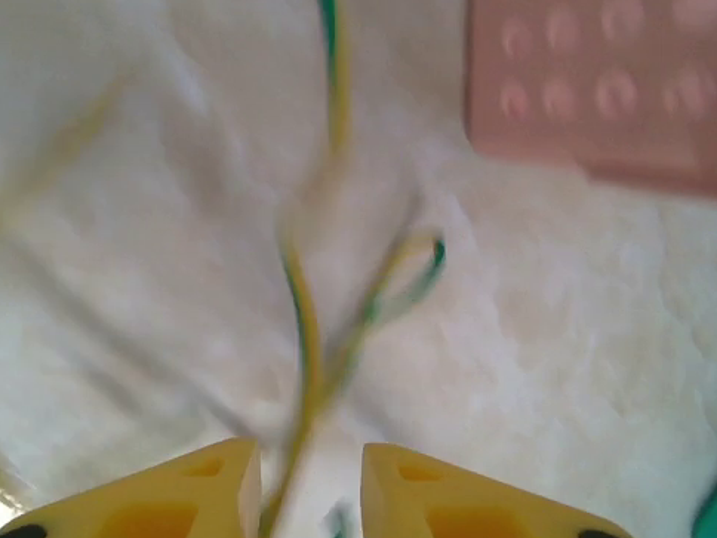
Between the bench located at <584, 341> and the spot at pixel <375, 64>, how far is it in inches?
4.9in.
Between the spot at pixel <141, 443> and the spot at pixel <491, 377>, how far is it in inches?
4.4in.
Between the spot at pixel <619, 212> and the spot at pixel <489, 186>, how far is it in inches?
2.3in.
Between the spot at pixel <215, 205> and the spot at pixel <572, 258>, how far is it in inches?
4.9in.
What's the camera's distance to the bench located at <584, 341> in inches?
8.4in.
